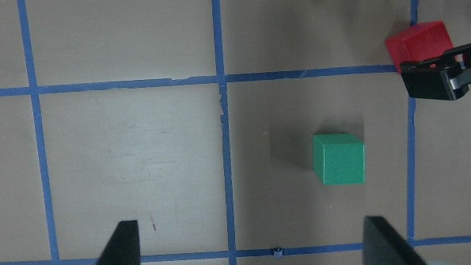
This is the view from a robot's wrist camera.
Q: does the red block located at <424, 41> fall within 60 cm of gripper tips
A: Yes.
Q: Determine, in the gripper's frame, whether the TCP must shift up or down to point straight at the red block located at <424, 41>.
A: Up.
